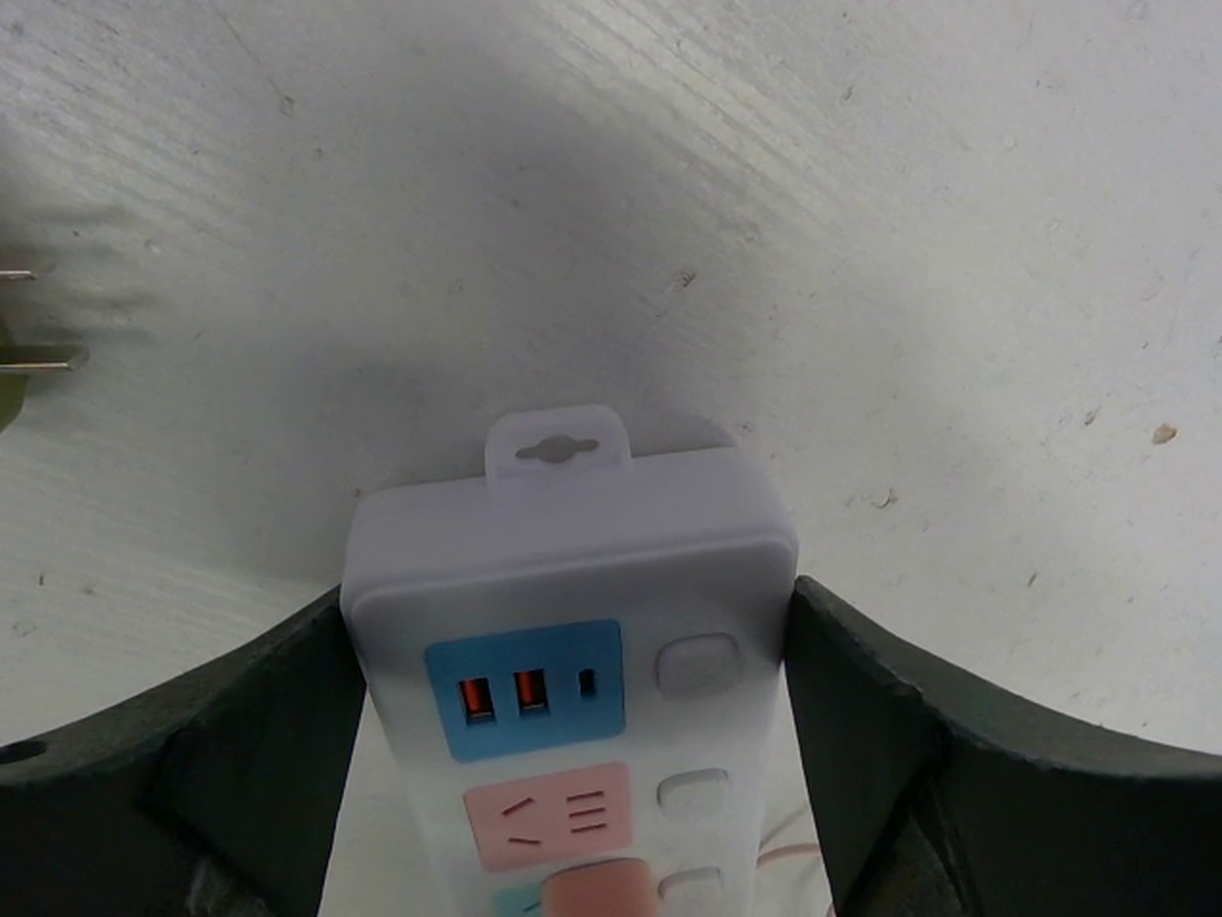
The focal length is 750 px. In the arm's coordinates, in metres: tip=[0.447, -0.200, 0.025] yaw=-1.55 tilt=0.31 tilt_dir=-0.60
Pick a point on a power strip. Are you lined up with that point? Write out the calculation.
Power strip: at (566, 616)
Where the gripper would land: (582, 587)
Offset right in the picture ≈ -0.006 m
Offset up in the picture ≈ 0.013 m (measured parallel to the ground, though from here the point appears below the landing spot)
Picture right, in the arm's axes = (cos(yaw), sin(yaw)) = (cos(-1.55), sin(-1.55)) = (0.021, -1.000)
Picture up, in the arm's axes = (-sin(yaw), cos(yaw)) = (1.000, 0.021)
Move = offset right × picture right + offset up × picture up = -0.006 × (0.021, -1.000) + 0.013 × (1.000, 0.021) = (0.013, 0.006) m
Target = tip + move = (0.447, -0.200) + (0.013, 0.006) = (0.460, -0.194) m
Length of the move = √(0.013² + 0.006²) = 0.014 m
Lined up (within 0.02 m)? 0.014 < 0.02, so yes
